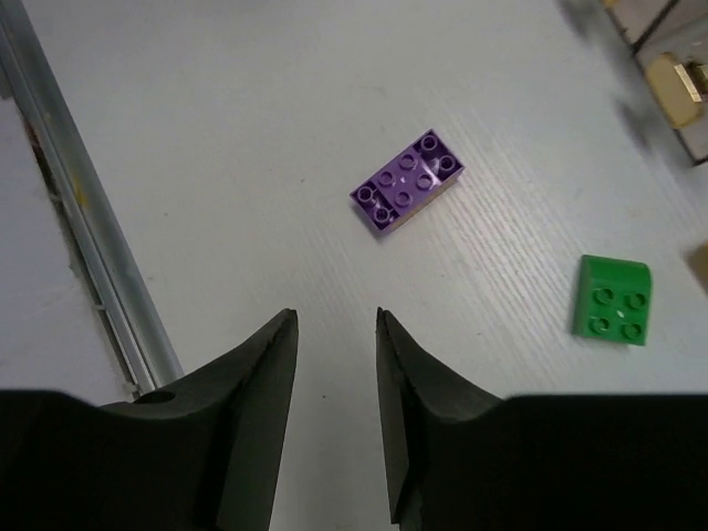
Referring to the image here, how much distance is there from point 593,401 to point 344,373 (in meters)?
0.248

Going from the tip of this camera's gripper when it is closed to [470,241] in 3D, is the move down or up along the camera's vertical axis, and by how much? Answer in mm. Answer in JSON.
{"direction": "up", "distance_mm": 35}

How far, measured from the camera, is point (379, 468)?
0.265m

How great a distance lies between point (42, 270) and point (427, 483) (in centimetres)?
35.2

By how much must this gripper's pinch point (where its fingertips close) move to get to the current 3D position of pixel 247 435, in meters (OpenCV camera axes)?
(-0.015, 0.016, -0.063)

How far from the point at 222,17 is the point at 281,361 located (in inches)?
11.42

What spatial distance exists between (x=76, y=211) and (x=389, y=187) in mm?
239

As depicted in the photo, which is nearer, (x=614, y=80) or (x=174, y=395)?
(x=174, y=395)

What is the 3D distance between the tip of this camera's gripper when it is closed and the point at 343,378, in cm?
13.5

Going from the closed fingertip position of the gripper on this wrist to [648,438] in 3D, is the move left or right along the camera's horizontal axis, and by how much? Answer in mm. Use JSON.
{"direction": "right", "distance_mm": 28}

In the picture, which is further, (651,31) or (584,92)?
(584,92)

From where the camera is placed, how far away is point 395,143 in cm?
28.0

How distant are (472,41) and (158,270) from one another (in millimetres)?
261

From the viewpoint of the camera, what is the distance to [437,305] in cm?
26.7

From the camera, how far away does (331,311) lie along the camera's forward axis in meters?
0.279

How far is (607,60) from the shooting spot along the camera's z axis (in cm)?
26.0

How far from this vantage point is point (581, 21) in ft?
0.869

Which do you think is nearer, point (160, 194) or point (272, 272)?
point (272, 272)

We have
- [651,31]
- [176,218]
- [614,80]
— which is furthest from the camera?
[176,218]

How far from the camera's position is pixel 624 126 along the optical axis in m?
0.256

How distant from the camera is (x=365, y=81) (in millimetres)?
287

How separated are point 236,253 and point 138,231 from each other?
3.07 inches

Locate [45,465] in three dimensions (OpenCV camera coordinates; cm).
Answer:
(-2.6, 1.6, 3.6)

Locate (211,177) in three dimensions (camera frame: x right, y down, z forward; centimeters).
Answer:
(-10.0, -6.6, 30.2)

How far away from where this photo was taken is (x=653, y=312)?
24.5 centimetres

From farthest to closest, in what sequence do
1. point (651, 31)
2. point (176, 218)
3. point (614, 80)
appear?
point (176, 218) > point (614, 80) > point (651, 31)

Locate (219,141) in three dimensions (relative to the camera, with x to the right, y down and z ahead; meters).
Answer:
(-0.095, -0.092, 0.303)
